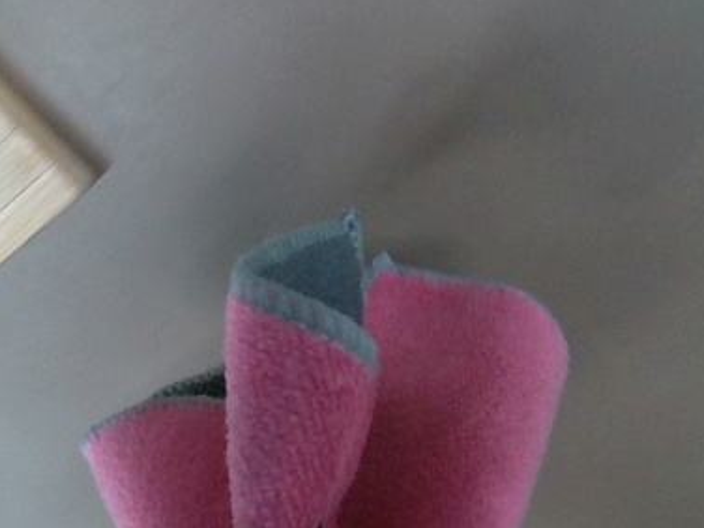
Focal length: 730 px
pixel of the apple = Not found
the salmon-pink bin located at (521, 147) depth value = Can't see any salmon-pink bin
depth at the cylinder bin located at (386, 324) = Not found
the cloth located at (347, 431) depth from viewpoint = 0.134 m
